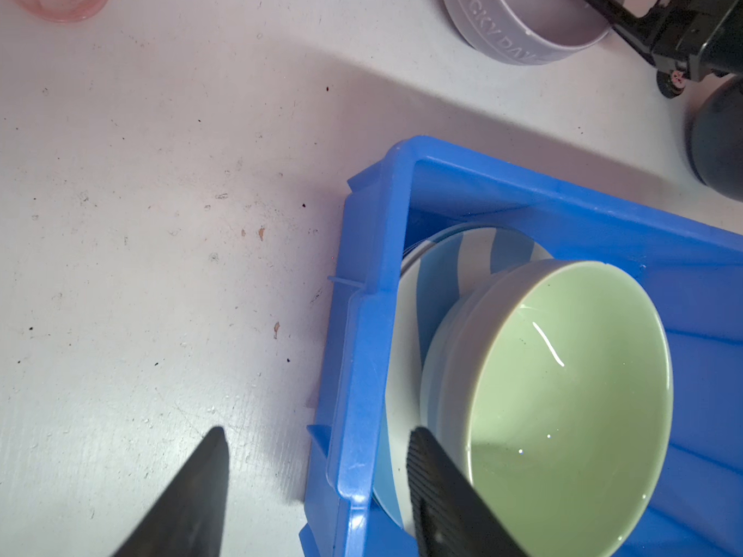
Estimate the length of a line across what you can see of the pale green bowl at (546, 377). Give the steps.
Real size ≈ 15.0 cm
Edges: (480, 288), (647, 502)
Size in the image = √((647 − 480)² + (502 − 288)²) = 271 px
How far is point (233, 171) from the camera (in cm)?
24.8
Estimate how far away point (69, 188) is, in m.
0.22
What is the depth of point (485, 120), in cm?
31.9
